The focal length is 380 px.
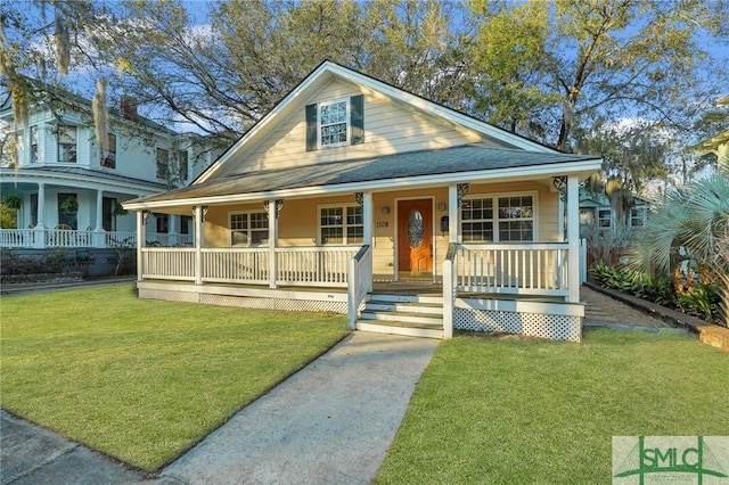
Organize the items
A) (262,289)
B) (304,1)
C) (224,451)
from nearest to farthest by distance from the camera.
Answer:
(224,451)
(262,289)
(304,1)

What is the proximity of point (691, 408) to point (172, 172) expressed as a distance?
23292 millimetres

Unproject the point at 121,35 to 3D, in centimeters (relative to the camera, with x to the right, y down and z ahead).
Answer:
(-764, -650, 1184)

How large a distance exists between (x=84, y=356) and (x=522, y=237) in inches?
351

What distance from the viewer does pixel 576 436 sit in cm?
318

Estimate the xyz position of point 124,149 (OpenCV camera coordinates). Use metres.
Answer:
(-11.52, -4.46, 18.09)

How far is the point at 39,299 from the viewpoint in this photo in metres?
11.0

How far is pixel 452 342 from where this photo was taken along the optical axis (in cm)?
605

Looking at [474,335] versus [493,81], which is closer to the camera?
[474,335]

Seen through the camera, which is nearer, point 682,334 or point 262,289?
point 682,334

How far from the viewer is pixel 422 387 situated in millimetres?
4312

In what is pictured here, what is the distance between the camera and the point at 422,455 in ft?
9.85

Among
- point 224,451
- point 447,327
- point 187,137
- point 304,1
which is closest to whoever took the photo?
point 224,451

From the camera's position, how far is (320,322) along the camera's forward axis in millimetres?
7523

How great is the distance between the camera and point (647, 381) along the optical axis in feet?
14.2

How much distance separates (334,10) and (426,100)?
9.80 metres

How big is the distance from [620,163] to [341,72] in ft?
45.3

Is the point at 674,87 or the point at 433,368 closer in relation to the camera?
the point at 433,368

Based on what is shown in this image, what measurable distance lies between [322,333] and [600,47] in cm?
1753

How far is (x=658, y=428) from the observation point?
10.7 ft

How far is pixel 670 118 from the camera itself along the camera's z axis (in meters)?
17.4

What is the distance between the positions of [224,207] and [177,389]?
9193 millimetres

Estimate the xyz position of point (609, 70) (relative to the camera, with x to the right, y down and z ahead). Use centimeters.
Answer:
(1099, -773, 1686)
